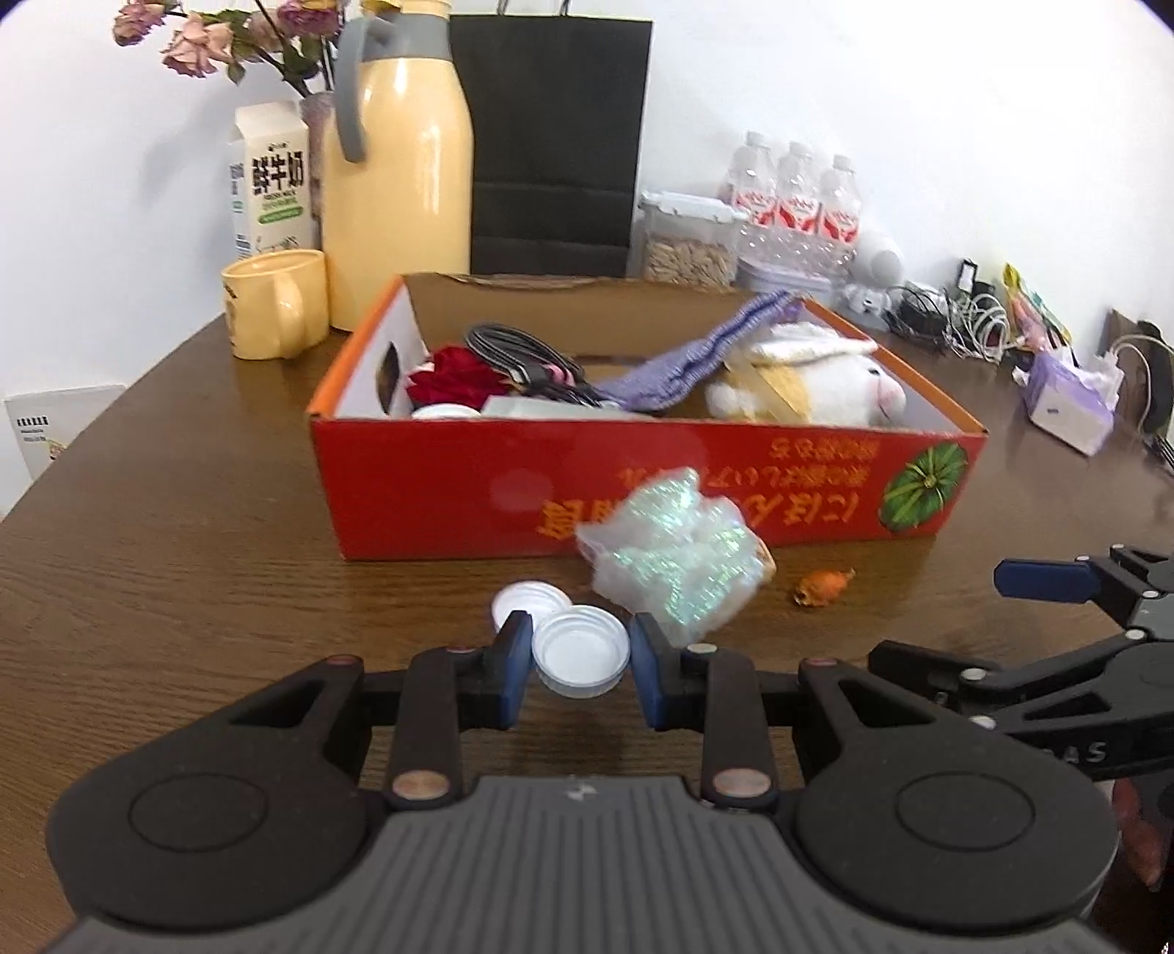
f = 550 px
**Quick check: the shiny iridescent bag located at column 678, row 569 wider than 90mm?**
no

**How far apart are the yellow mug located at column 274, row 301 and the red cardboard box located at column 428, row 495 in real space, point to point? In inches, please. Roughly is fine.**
Looks like 11in.

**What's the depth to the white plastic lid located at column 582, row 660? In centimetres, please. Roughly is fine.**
Depth: 14cm.

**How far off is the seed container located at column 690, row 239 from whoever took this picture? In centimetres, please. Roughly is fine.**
Its depth is about 54cm.

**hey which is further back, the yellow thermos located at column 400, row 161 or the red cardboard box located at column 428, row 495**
That's the yellow thermos.

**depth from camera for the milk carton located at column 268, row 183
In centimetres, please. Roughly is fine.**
Roughly 42cm from the viewpoint.

